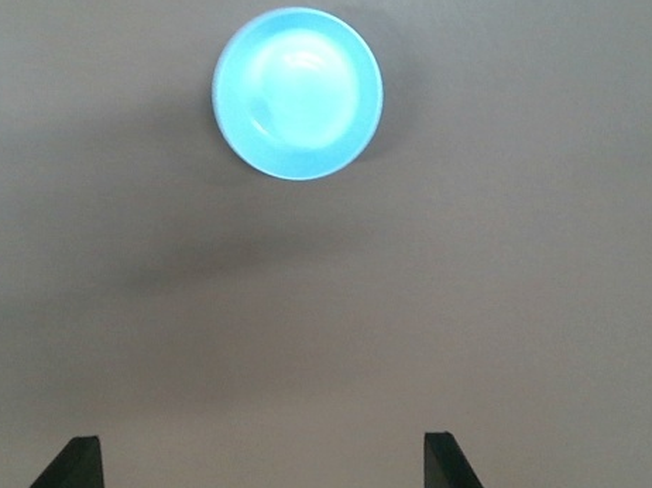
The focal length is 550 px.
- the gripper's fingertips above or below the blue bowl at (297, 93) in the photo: below
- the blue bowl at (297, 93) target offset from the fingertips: right by 1.1 cm / up by 14.7 cm / forward by 28.3 cm
